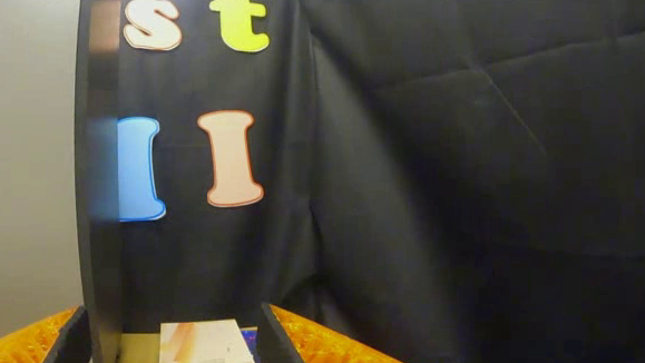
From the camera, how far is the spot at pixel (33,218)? Close to 31.6 centimetres.
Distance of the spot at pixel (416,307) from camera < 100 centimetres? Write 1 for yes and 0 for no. 1
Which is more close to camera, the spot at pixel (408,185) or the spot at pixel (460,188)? I'd say the spot at pixel (460,188).
